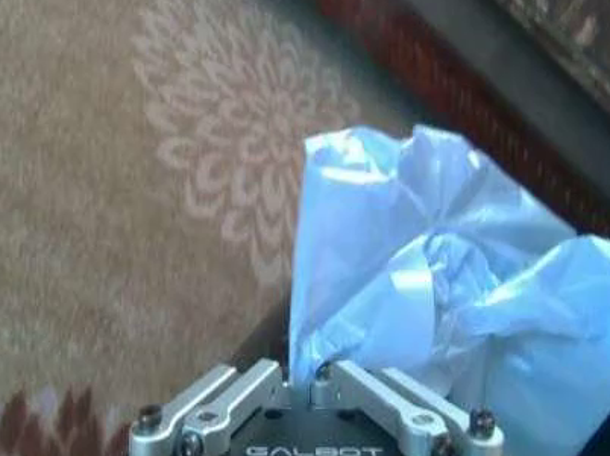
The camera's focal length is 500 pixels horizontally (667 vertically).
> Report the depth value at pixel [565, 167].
944mm
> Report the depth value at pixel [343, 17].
777mm
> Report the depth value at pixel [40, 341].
371mm
